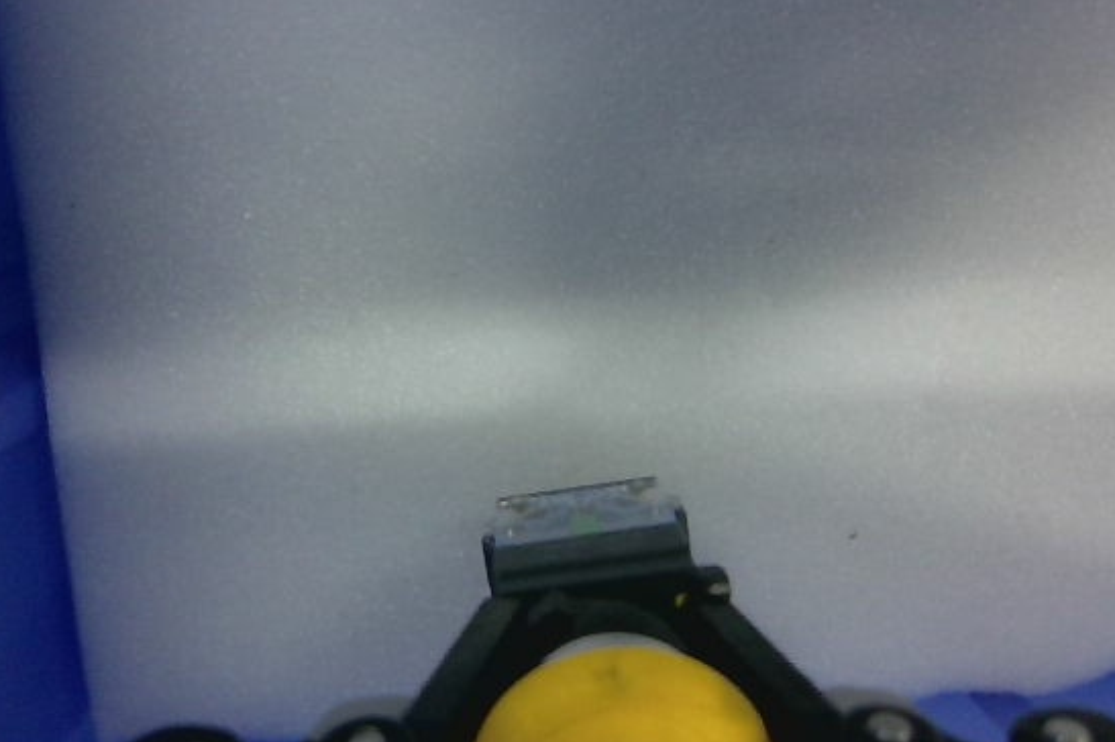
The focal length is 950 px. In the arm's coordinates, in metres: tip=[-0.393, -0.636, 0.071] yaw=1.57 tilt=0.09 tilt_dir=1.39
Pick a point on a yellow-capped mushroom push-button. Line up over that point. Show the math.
Yellow-capped mushroom push-button: pixel (620, 738)
Spot straight below the gripper: (571, 553)
Error right in the picture ≈ -0.005 m, after correcting for the viewing angle (in raw pixels, the point is right of the landing spot)
Error up in the picture ≈ 0.012 m, after correcting for the viewing angle (in raw pixels, the point is below the landing spot)
Picture right, in the arm's axes = (cos(yaw), sin(yaw)) = (cos(1.57), sin(1.57)) = (0.001, 1.000)
Picture up, in the arm's axes = (-sin(yaw), cos(yaw)) = (-1.000, 0.001)
Move = error right * picture right + error up * picture up = -0.005 * (0.001, 1.000) + 0.012 * (-1.000, 0.001) = (-0.012, -0.005) m
Goal = tip + move = (-0.393, -0.636) + (-0.012, -0.005) = (-0.405, -0.641) m
Distance to move = sqrt((-0.012)^2 + (-0.005)^2) = 0.013 m
Lined up before moving (within 0.02 m)? 0.013 < 0.02, so yes
